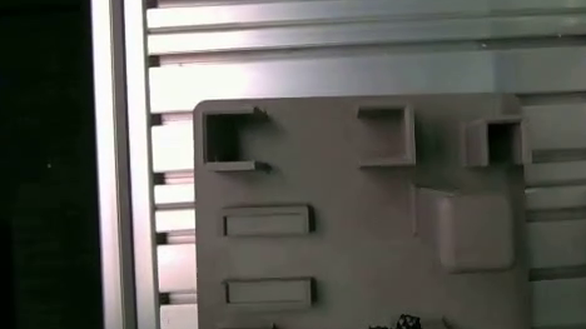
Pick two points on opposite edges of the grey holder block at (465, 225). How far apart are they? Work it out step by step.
Actual size ≈ 2.9 cm
Edge pixels: (465, 194), (465, 272)
Size in pixels = 272 - 194 = 78 px
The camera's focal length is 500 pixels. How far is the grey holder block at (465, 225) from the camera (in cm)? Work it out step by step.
Distance from the camera = focal length * actual size / size in pixels = 500 * 2.9 / 78 = 18.6 cm
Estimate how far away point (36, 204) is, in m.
1.122
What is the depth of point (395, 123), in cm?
32.5
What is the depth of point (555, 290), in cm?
33.4
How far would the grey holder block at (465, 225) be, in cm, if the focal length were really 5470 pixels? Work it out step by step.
Distance from the camera = focal length * actual size / size in pixels = 5470 * 2.9 / 78 = 203.4 cm
